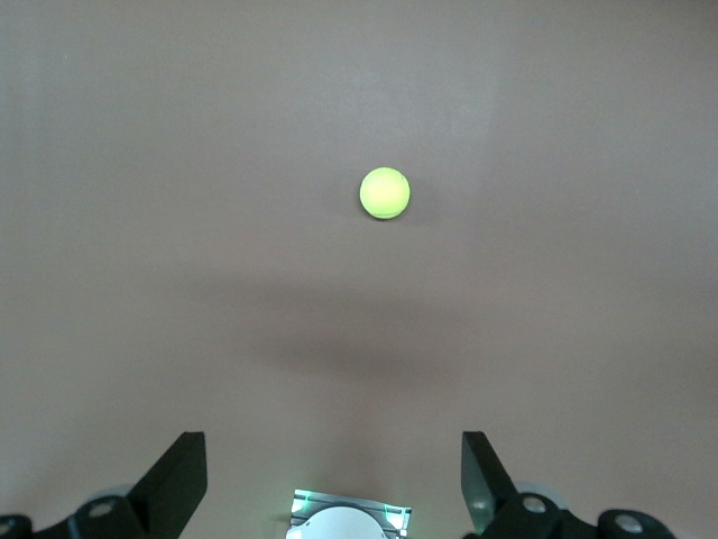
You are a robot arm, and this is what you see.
which direction should the robot hand go, and how much, to face the yellow-green tennis ball straight on
Tell me briefly.
That's 3.9 cm to the right and 13.3 cm up.

how far is the yellow-green tennis ball in front of gripper along the direction its pointing
Tell me briefly.
Estimated 40.6 cm.

